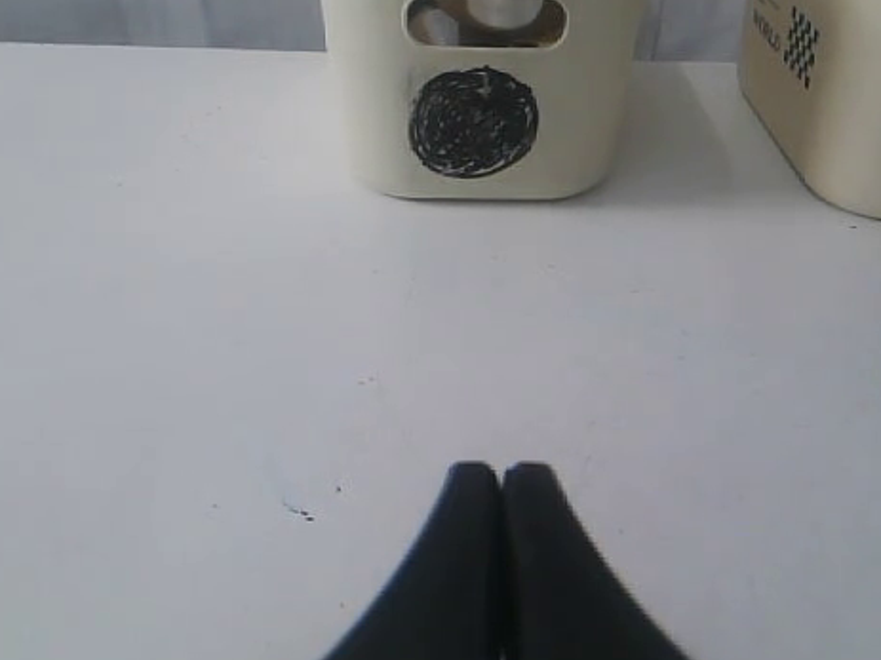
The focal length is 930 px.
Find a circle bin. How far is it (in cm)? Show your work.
Pixel: (446, 118)
Opposite edges: (326, 33), (638, 33)
Span in the image = 638 - 326 = 312 px
Real span ~ 15.7 cm
Depth = focal length * real span / span in the image = 930 * 15.7 / 312 = 46.8 cm
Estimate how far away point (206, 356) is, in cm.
40.1
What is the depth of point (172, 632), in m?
0.289
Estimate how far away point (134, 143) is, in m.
0.564
